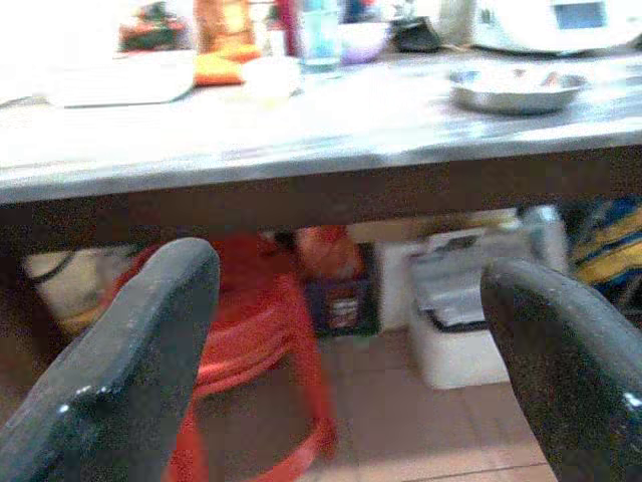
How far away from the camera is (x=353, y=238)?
100.9 cm

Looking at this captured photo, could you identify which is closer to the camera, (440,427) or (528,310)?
(528,310)

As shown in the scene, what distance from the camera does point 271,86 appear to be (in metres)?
0.546

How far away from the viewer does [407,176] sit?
38.7 centimetres

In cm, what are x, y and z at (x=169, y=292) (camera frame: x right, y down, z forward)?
(-2.8, 0.9, 7.1)

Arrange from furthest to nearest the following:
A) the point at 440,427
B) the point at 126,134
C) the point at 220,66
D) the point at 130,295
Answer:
the point at 440,427
the point at 220,66
the point at 126,134
the point at 130,295

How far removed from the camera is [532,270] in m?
0.086

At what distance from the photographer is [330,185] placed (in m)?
0.383

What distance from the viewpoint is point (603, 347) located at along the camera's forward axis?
0.063m

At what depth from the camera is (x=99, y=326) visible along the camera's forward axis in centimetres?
6.4

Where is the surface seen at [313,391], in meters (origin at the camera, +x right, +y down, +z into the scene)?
(-0.022, 0.278, 0.743)

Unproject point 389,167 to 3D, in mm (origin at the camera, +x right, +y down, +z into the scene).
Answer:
(60, -68, 377)

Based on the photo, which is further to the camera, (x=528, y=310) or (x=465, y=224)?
(x=465, y=224)

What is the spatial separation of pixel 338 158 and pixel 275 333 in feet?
1.134

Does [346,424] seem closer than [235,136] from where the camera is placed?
No

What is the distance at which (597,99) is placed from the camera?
48.6cm

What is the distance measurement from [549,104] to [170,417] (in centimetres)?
47.9

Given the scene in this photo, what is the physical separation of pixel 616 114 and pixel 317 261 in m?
0.709

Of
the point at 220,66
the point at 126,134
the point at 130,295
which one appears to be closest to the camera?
the point at 130,295

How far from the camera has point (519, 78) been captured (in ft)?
1.705

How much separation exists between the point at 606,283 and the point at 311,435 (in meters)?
0.784

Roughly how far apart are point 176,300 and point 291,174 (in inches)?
12.03
